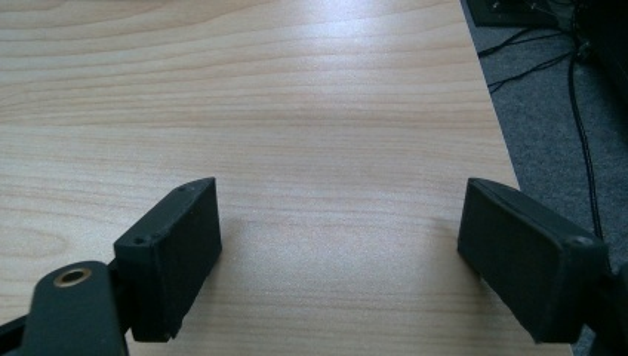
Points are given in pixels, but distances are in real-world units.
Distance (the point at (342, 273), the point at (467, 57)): 113 millimetres
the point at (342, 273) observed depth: 98 millimetres
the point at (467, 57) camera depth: 144 millimetres
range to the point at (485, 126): 125 millimetres
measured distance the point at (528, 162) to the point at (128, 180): 1029 millimetres
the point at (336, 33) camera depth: 152 millimetres
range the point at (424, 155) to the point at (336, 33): 75 millimetres
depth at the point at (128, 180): 114 millimetres
